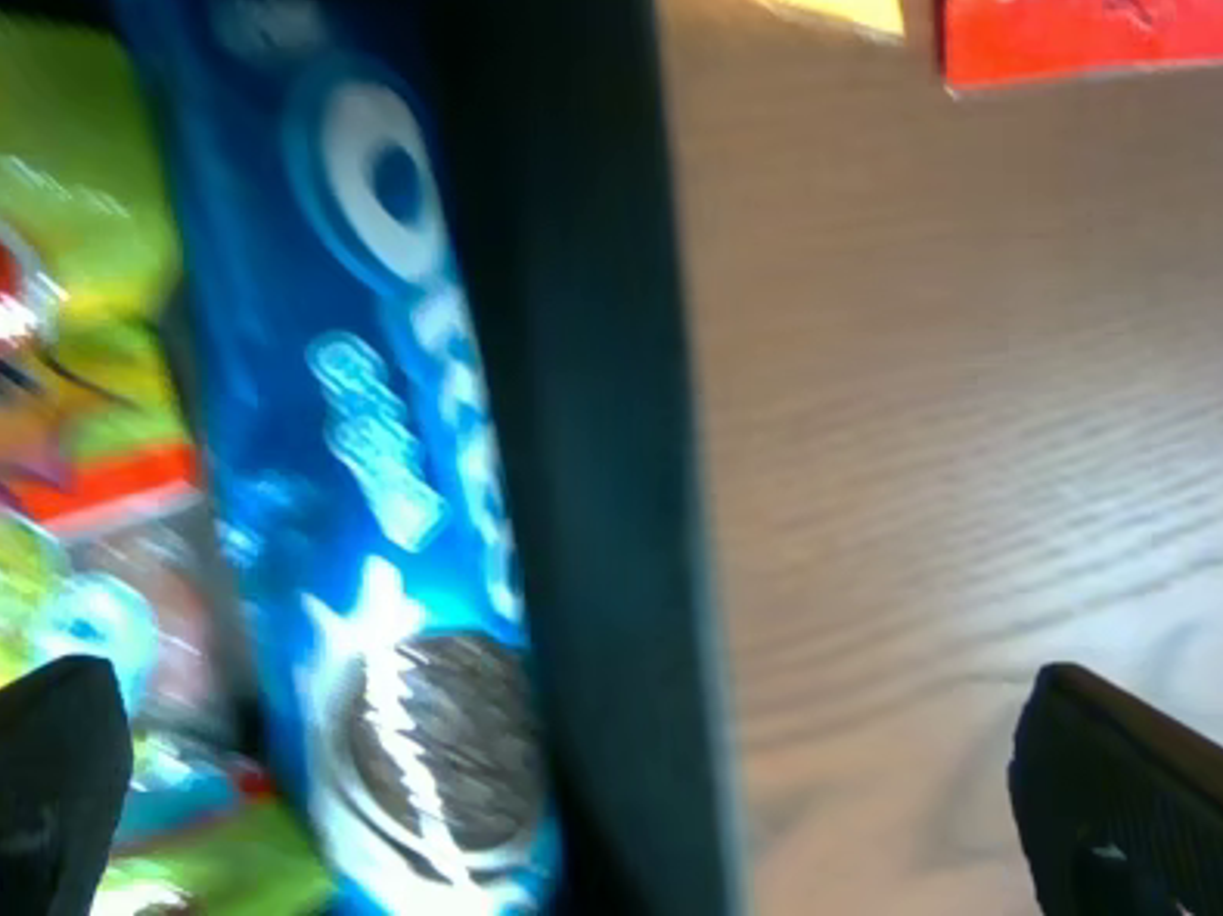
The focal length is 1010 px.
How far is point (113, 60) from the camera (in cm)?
13.9
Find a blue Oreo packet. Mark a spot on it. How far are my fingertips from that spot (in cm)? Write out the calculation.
Where the fingertips would meet: pixel (552, 715), depth ~ 9.5 cm
Blue Oreo packet: pixel (346, 423), depth ~ 14.5 cm
Forward = object depth - fingertip depth = 14.5 - 9.5 = 5.0 cm
Right of the fingertips ~ -3.0 cm
Down from the fingertips ~ -2.4 cm
Distance = sqrt(forward**2 + right**2 + down**2) = sqrt(5.0**2 + (-3.0)**2 + (-2.4)**2) = 6.3 cm
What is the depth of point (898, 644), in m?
0.264
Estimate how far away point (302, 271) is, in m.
0.141
